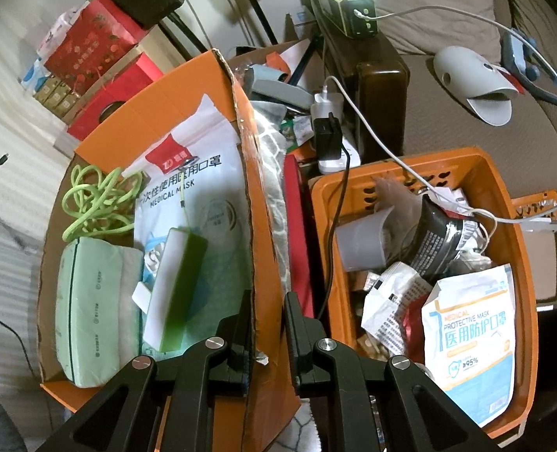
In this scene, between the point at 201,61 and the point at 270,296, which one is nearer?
the point at 270,296

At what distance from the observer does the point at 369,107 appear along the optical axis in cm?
28.9

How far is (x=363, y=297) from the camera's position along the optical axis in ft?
0.788

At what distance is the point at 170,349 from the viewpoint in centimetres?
15.2

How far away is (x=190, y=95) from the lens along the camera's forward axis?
21.2 cm

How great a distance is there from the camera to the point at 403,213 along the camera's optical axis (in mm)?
237

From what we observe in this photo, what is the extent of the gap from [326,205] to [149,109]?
22.4cm

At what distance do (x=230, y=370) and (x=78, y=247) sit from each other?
0.540ft

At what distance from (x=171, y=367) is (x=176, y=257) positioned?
10.6 centimetres

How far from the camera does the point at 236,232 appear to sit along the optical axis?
0.581 ft

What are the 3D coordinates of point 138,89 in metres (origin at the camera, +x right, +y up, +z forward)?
(-0.352, 0.355, 0.468)

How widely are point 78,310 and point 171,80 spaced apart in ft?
0.741

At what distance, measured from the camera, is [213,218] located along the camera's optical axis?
0.186 meters

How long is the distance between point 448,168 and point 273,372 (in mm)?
285

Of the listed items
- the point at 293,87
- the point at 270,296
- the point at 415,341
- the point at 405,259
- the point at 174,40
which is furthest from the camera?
the point at 174,40

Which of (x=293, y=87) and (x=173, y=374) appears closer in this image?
(x=173, y=374)

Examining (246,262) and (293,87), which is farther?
(293,87)

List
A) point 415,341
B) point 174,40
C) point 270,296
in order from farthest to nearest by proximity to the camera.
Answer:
point 174,40
point 415,341
point 270,296

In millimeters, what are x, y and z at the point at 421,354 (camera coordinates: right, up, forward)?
(125, -108, 159)

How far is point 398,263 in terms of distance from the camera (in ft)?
0.718

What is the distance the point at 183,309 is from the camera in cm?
16.0

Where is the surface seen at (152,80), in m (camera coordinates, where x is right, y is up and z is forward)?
(-0.309, 0.369, 0.461)

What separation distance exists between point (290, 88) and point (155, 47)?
458 millimetres
